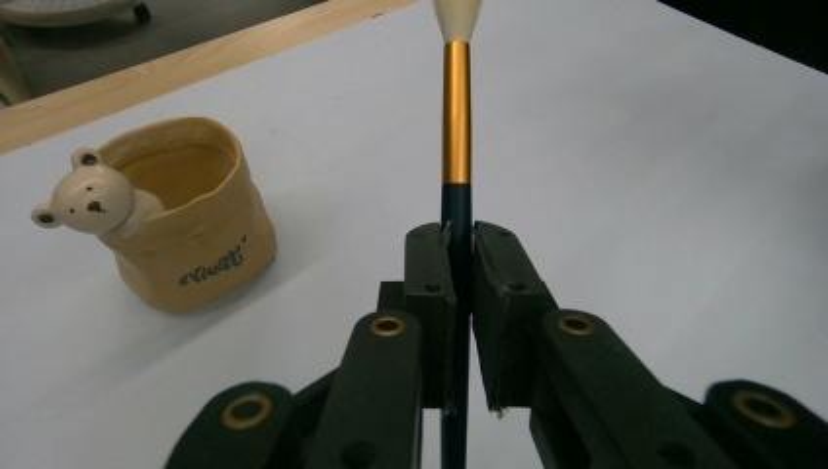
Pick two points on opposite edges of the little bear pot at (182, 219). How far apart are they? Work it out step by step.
True span ≈ 9.7 cm
Edges: (118, 137), (188, 312)
Span in the image = √((188 - 118)² + (312 - 137)²) = 188 px
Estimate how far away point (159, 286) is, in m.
0.213
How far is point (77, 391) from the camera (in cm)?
21.5
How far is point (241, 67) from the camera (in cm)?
37.9
